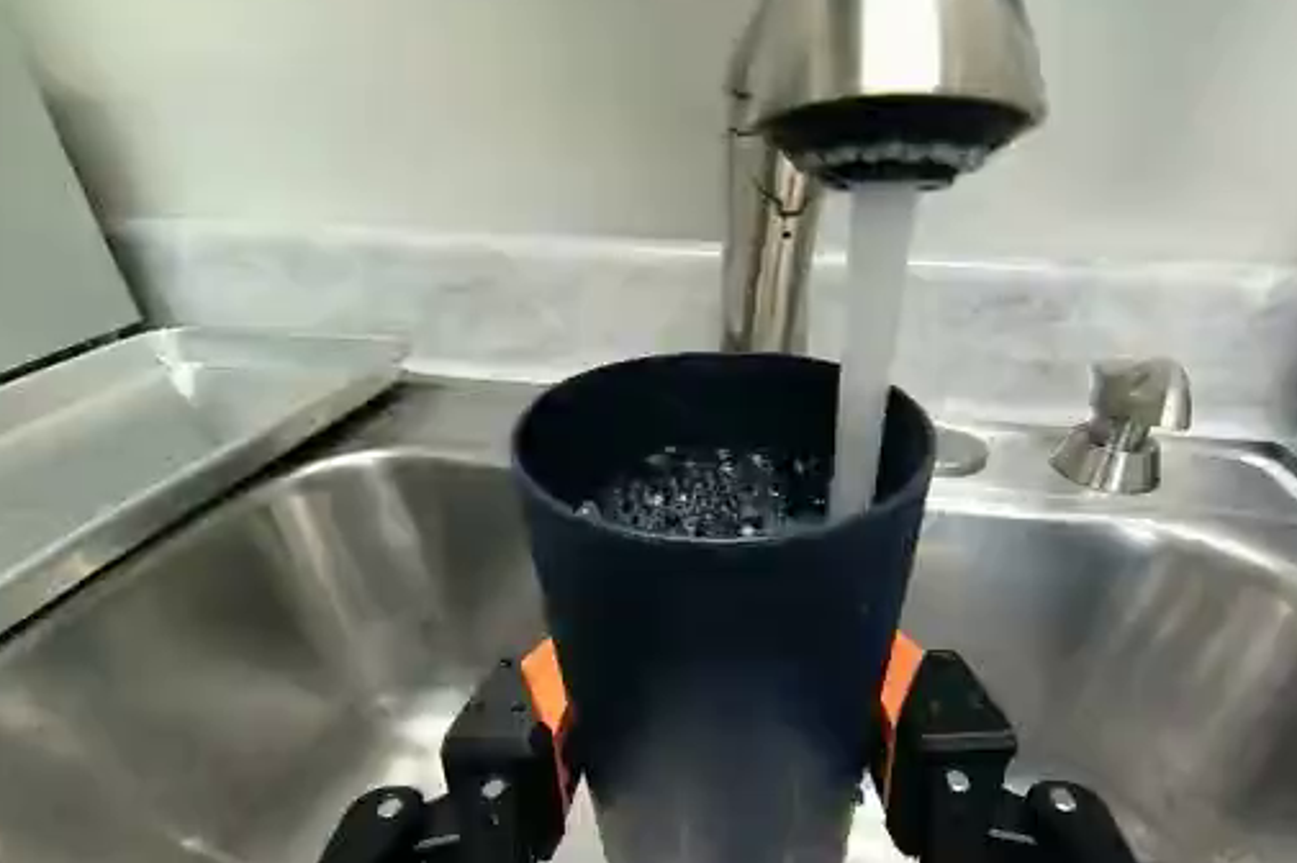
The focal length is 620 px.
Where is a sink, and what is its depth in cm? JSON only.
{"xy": [1208, 625], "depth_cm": 30.0}
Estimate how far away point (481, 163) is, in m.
0.415
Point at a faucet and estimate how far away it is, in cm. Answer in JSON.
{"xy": [902, 21], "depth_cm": 9.8}
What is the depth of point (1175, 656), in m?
0.314
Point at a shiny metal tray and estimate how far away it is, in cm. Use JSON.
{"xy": [132, 522], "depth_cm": 26.5}
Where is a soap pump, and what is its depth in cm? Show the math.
Location: (1126, 422)
Endpoints: (1098, 489), (1158, 358)
Size in pixels = √((1158 − 1098)² + (489 − 358)²) = 144 px
Actual size ≈ 7.3 cm
Distance from the camera = focal length × actual size ÷ size in pixels = 620 × 7.3 ÷ 144 = 31.4 cm
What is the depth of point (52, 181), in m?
0.391
